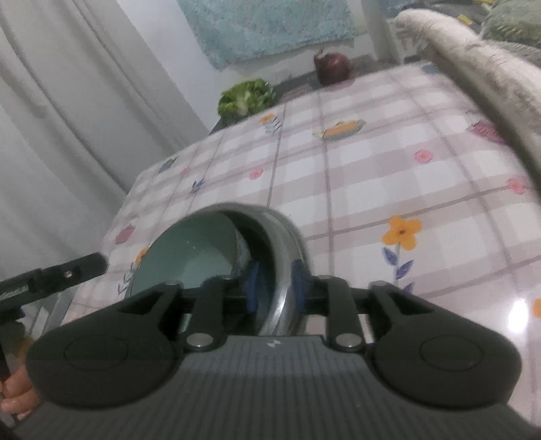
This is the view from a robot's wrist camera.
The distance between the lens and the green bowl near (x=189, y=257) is 20.4 centimetres.
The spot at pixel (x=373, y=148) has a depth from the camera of 27.8 centimetres.
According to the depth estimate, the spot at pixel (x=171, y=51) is 150.0 centimetres from the camera.
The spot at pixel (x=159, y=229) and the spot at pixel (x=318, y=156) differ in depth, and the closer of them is the spot at pixel (x=318, y=156).
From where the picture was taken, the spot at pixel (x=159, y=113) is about 164.0 centimetres away.
